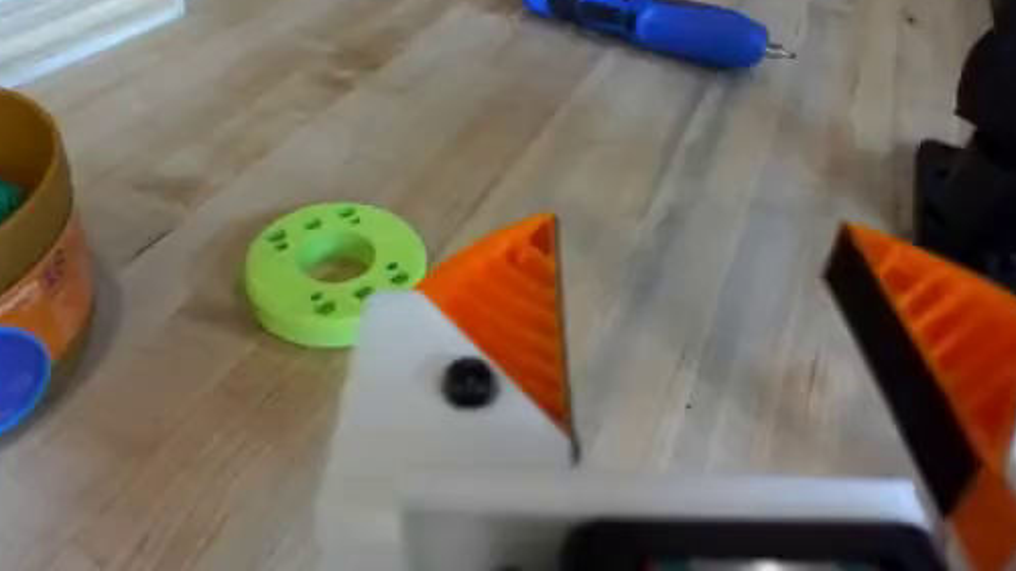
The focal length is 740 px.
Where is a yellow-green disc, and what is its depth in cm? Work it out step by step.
Pixel: (340, 252)
Opposite edges: (264, 327), (387, 212)
Size in pixels = √((387 - 264)² + (327 - 212)²) = 168 px
Real size ≈ 8.6 cm
Depth = focal length × real size / size in pixels = 740 × 8.6 / 168 = 37.9 cm
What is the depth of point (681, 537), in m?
0.084
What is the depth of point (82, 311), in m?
0.313
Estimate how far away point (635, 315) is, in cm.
38.1
